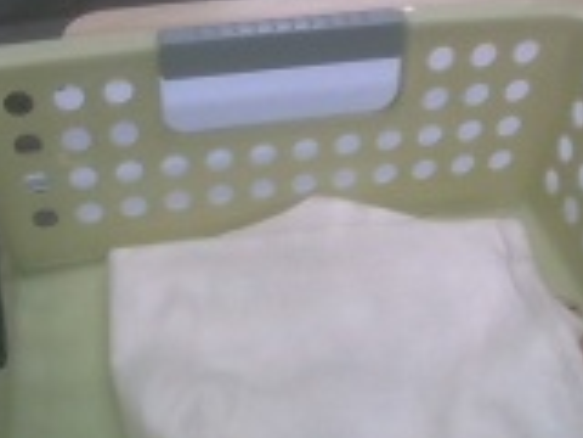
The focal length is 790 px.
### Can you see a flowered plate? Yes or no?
no

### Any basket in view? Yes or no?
yes

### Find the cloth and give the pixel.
x=362, y=392

